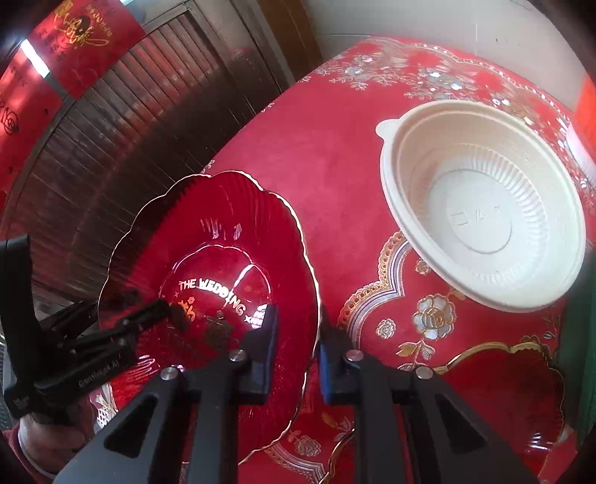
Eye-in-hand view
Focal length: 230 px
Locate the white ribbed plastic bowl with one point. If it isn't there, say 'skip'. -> (484, 209)
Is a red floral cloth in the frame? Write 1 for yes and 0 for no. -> 1
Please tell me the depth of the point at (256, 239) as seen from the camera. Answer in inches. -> ~6.3 inches.
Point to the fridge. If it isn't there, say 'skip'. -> skip
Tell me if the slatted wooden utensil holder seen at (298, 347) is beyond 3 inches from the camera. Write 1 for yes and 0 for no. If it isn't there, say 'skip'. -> skip
